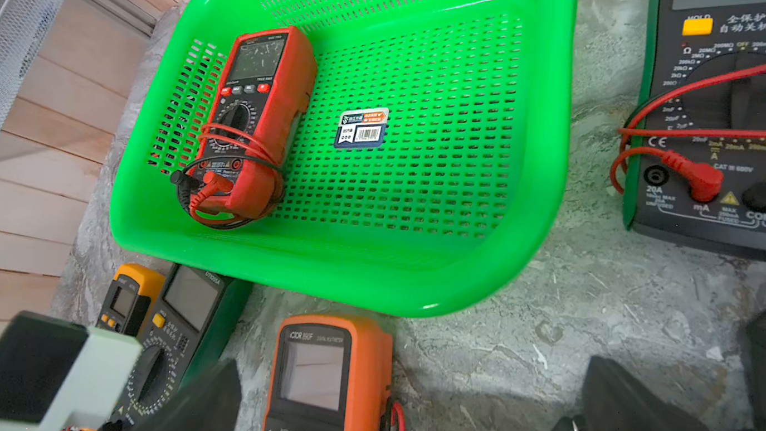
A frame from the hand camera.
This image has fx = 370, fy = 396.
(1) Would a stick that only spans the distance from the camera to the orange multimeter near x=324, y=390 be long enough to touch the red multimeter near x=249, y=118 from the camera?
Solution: no
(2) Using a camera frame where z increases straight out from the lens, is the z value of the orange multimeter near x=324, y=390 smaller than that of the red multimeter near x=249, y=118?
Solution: yes
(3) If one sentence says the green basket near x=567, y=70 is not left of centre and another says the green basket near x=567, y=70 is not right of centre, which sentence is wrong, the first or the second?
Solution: the second
